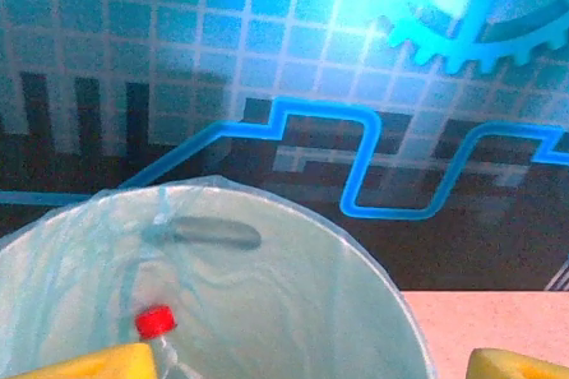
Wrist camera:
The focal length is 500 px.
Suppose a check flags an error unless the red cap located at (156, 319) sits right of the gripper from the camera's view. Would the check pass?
no
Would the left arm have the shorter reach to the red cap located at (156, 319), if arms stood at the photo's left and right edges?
yes
